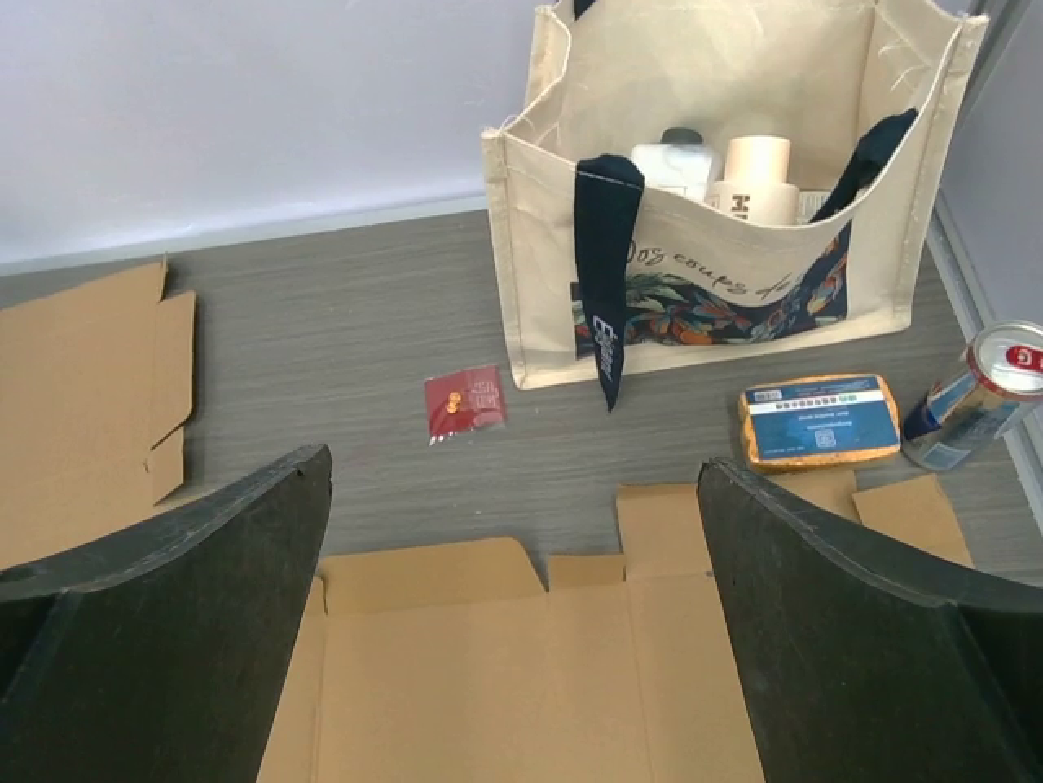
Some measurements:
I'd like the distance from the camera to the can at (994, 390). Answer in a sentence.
The range from the camera to the can at (994, 390) is 37.7 centimeters.
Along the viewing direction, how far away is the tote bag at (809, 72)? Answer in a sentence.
The camera sees the tote bag at (809, 72) at a depth of 49.3 centimeters.
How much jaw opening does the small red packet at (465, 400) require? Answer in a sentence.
In reality, the small red packet at (465, 400) is 6.9 centimeters wide.
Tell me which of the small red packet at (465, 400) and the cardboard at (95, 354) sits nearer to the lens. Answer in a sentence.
Checking the small red packet at (465, 400) against the cardboard at (95, 354), the one with less depth is the small red packet.
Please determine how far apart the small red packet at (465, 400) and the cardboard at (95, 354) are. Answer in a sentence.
Taking depth into account, the small red packet at (465, 400) and the cardboard at (95, 354) are 41.6 centimeters apart.
